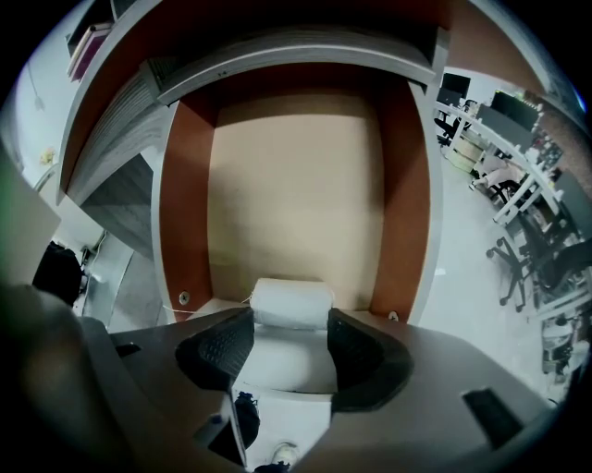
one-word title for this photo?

Office

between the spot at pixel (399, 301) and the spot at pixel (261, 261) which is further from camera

spot at pixel (261, 261)

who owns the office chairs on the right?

can't tell from the photo

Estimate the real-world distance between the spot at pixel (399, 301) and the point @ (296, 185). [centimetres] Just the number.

13.5

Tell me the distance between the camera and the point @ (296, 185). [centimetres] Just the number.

12.2

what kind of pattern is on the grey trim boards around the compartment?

wood grain

